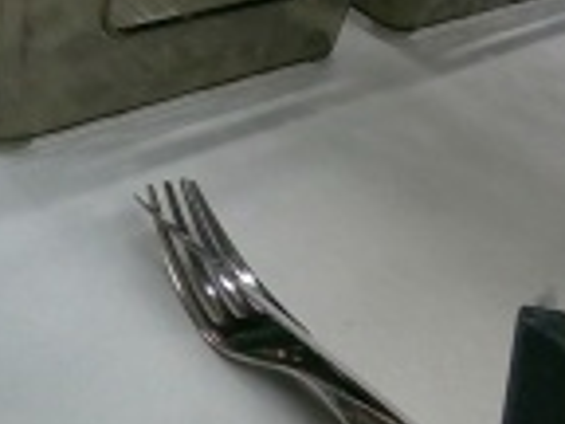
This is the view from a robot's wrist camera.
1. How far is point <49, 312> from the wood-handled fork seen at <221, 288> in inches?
Approximately 1.7 in.
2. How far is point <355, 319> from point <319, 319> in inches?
Approximately 0.4 in.
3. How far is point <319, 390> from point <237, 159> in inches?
Approximately 4.0 in.
